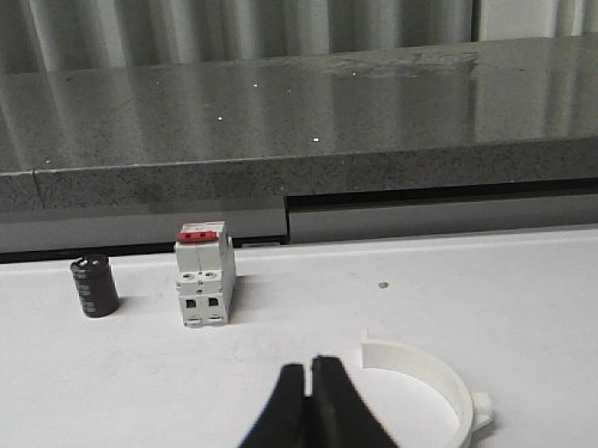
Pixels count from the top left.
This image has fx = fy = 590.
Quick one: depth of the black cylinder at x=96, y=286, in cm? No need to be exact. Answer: 48 cm
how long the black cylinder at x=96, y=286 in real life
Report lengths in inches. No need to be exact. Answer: 2 in
